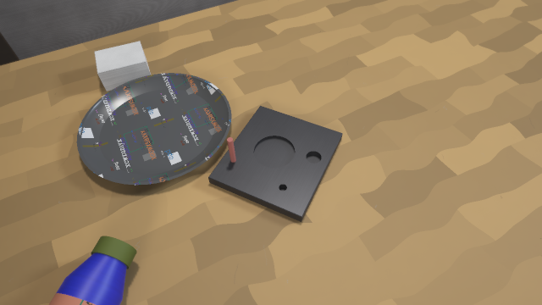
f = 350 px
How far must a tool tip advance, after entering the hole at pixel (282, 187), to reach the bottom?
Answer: 0.7 cm
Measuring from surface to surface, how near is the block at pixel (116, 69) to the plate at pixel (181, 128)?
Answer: 0.6 cm
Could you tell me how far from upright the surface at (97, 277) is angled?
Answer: 59°
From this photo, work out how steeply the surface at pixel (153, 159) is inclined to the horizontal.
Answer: 0°
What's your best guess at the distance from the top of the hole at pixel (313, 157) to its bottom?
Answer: 0.6 cm
